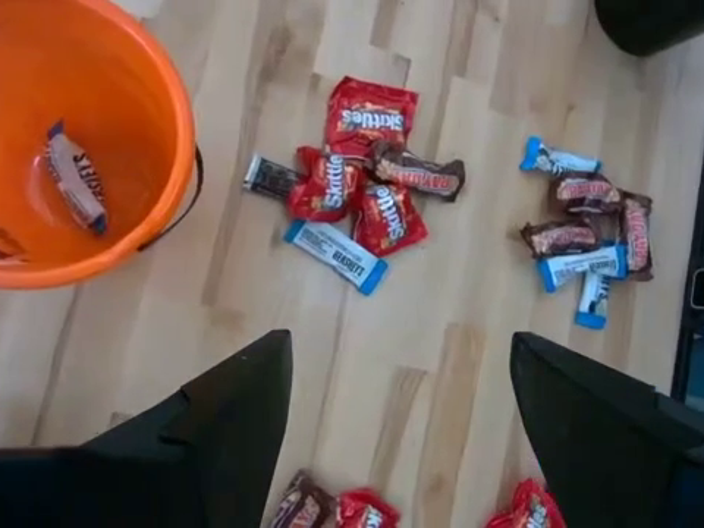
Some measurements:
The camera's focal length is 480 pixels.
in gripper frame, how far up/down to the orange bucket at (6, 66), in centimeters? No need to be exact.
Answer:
7 centimeters up
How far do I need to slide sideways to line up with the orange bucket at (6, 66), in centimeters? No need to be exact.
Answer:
23 centimeters to the left
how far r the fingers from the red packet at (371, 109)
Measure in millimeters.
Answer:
358 millimeters
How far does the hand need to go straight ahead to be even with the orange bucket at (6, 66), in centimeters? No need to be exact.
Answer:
22 centimeters
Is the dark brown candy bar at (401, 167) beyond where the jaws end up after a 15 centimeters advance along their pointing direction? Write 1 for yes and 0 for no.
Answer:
1
